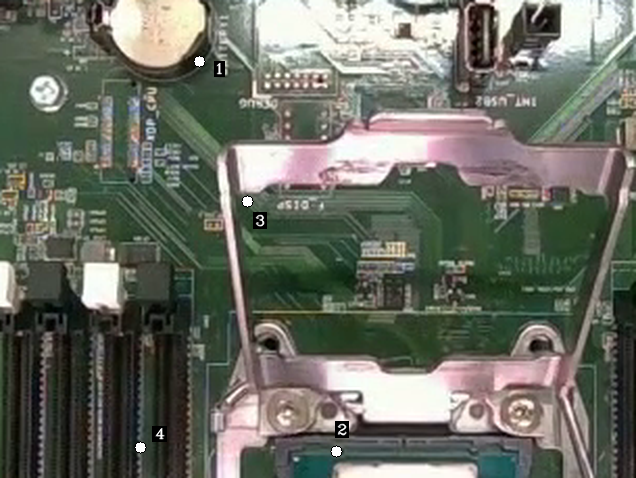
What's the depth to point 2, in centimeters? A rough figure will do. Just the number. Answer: 16
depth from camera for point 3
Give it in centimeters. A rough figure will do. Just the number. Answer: 17
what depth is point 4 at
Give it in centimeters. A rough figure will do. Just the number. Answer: 17
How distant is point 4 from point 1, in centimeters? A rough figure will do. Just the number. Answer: 8
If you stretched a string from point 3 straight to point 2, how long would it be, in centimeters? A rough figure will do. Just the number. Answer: 5
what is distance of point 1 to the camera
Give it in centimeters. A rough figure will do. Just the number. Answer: 17
